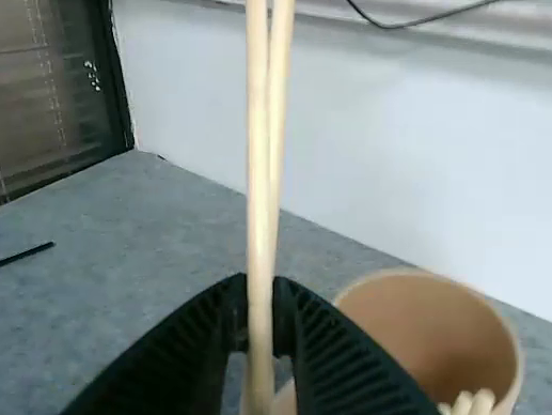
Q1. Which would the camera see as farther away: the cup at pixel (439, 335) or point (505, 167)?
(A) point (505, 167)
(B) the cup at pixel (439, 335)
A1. (A) point (505, 167)

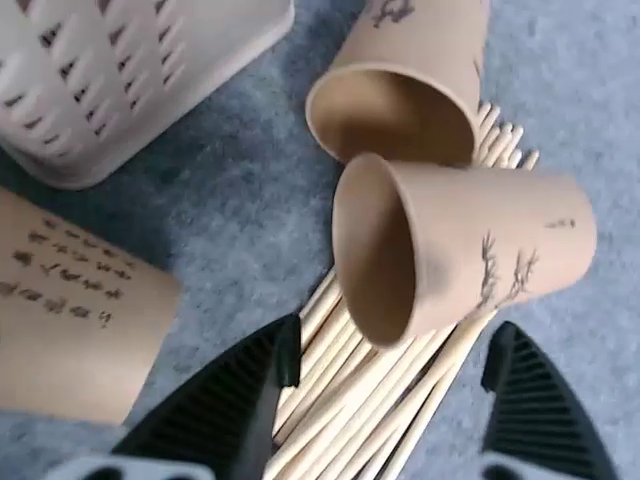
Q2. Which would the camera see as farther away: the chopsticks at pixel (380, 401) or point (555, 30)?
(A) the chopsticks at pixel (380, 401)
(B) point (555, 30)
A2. (B) point (555, 30)

